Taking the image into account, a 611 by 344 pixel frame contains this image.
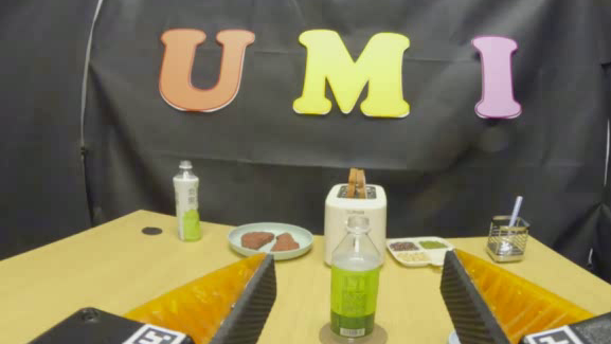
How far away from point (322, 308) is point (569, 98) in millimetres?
995

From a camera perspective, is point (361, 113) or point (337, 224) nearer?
point (337, 224)

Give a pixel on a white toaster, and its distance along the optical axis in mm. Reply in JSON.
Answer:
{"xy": [338, 227], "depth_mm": 637}

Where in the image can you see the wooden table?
[59,286]

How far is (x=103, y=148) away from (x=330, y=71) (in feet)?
2.50

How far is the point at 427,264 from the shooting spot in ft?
2.10

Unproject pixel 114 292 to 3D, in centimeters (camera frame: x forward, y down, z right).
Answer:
(45.2, 23.3, -31.5)

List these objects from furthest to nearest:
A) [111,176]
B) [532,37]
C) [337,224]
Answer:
1. [111,176]
2. [532,37]
3. [337,224]

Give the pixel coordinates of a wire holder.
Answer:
[507,239]

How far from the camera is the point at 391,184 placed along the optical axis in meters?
0.92

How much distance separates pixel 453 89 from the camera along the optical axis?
2.829ft

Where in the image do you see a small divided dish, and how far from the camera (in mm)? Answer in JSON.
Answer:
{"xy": [419, 250], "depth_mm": 708}

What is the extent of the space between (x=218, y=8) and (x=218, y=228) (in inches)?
28.46

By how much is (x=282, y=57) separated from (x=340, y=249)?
2.318ft

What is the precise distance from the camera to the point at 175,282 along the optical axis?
21.08 inches

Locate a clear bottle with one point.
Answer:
(355,286)

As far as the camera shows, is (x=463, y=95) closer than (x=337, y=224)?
No

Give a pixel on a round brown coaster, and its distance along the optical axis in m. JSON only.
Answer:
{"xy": [353, 340], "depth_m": 0.392}

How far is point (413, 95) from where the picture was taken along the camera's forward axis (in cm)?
88.1

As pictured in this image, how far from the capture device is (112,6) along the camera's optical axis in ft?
2.88

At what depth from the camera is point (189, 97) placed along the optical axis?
93.7 cm

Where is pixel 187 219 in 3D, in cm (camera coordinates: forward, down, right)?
(74.6, 13.1, -27.1)

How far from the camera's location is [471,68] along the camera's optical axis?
84.7cm
